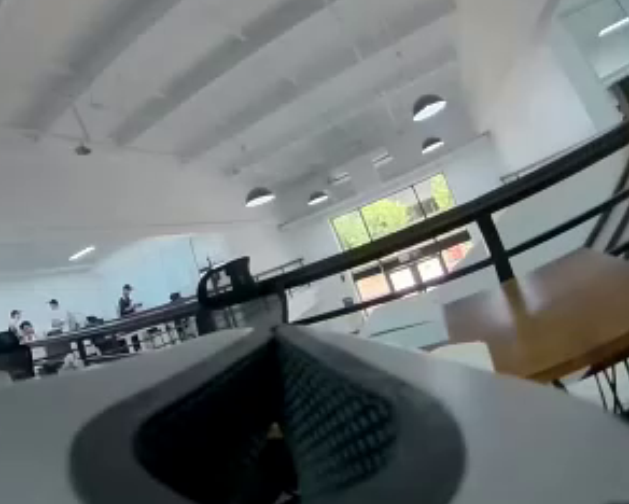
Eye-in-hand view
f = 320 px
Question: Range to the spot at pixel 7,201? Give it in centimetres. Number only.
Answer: 299.1

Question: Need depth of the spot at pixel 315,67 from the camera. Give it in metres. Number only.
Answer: 4.393

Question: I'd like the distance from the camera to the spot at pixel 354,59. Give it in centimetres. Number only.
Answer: 426.6

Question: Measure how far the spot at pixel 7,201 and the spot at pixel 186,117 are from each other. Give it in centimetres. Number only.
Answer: 277.7

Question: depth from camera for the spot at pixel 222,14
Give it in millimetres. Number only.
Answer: 2758

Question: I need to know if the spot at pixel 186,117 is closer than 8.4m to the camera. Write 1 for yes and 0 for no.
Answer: 1

